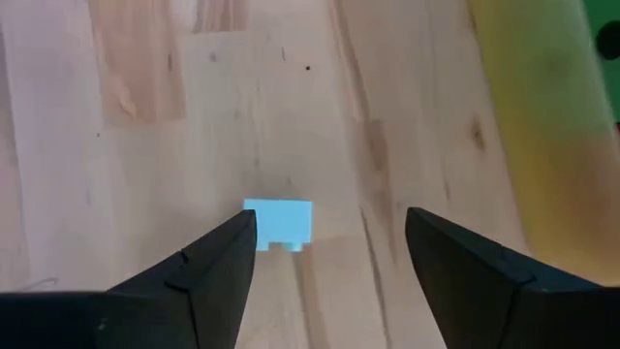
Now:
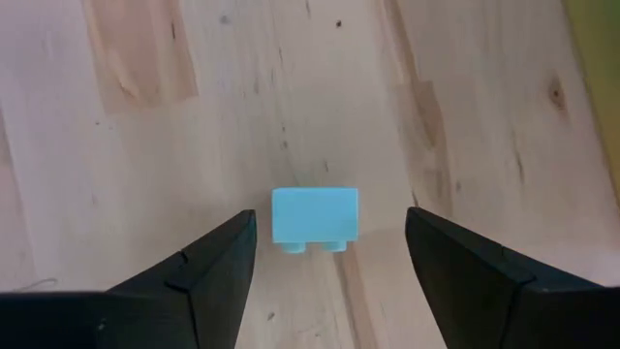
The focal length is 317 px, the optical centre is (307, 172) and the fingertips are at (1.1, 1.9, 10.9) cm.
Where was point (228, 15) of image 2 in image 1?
[216, 54]
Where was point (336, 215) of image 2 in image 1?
[295, 220]
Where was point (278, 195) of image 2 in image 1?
[248, 204]
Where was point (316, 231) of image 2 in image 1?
[279, 232]
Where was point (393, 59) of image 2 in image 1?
[350, 98]
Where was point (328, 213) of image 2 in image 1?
[288, 218]
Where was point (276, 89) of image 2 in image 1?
[252, 117]
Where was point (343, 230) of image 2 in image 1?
[300, 233]
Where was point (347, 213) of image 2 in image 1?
[303, 220]
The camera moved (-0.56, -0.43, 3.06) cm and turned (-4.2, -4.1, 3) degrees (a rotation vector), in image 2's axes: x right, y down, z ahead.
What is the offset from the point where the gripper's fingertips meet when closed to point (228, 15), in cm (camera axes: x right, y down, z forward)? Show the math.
Same point in image 1: (216, 54)
Lens distortion: small
Corrected for the turn = (216, 54) rotated by (4.2, 4.1, -3) degrees = (231, 34)
Disparity in y = 34 − 15 = 19 px
Pixels from centre = 34 − 172 = -138 px
Depth = (focal length × move down − pixels from centre × move ahead) ÷ disparity = (317 × (-0.43) − (-138) × 3.06) ÷ 19 = (-136.31 − (-422.28)) ÷ 19 = 285.97 ÷ 19 = 15.1 cm
Right of the camera = (x − centre x) × depth ÷ focal length = (228 − 307) × 15.1 ÷ 317 = -3.8 cm
Down from the camera = (y − centre y) × depth ÷ focal length = (15 − 172) × 15.1 ÷ 317 = -7.5 cm
Offset = (right, down, depth) − fingertips = (-3.8, -7.5, 15.1) − (1.1, 1.9, 10.9) = (-4.9, -9.4, 4.2) cm
Would closing now pinch that exact spot? no
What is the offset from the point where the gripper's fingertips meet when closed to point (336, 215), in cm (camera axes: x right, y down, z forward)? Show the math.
Same point in image 1: (295, 220)
Lens distortion: small
Corrected for the turn = (295, 220) rotated by (4.2, 4.1, -3) degrees = (320, 196)
Disparity in y = 196 − 215 = -19 px
Pixels from centre = 196 − 172 = 24 px
Depth = (focal length × move down − pixels from centre × move ahead) ÷ disparity = (317 × (-0.43) − 24 × 3.06) ÷ (-19) = (-136.31 − 73.44) ÷ (-19) = -209.75 ÷ (-19) = 11.0 cm
Right of the camera = (x − centre x) × depth ÷ focal length = (336 − 307) × 11.0 ÷ 317 = 1.0 cm
Down from the camera = (y − centre y) × depth ÷ focal length = (215 − 172) × 11.0 ÷ 317 = 1.5 cm
Offset = (right, down, depth) − fingertips = (1.0, 1.5, 11.0) − (1.1, 1.9, 10.9) = (-0.1, -0.4, 0.1) cm
Would closing now pinch that exact spot? yes
